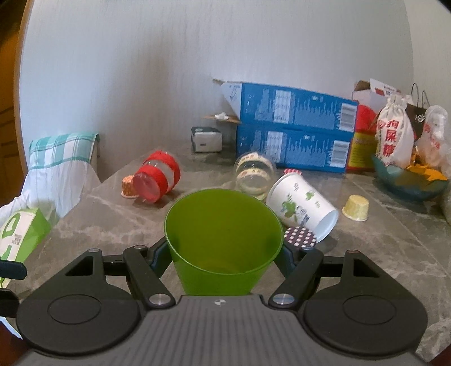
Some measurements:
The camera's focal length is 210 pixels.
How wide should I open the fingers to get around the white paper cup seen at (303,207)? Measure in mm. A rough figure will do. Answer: Close to 57 mm.
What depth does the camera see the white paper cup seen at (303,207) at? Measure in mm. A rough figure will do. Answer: Depth: 234 mm.
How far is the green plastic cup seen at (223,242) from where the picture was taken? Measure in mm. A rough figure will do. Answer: Around 152 mm.
